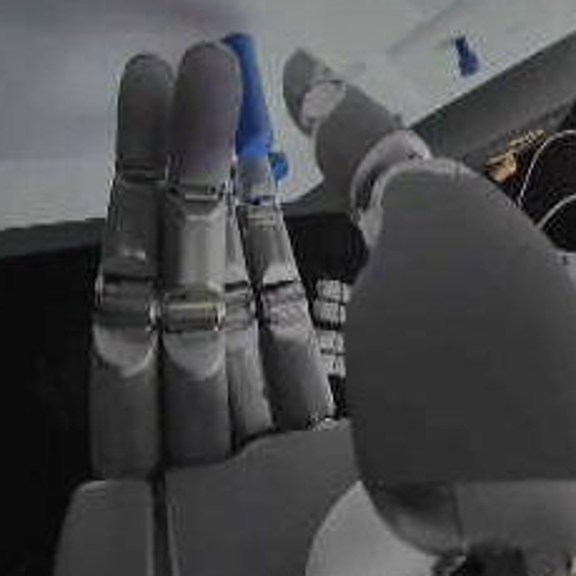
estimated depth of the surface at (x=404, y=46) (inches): 6.7
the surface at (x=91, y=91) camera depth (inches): 4.5
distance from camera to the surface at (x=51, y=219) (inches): 8.6
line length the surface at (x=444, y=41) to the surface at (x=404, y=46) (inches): 1.3
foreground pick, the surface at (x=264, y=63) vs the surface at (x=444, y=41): surface at (x=264, y=63)
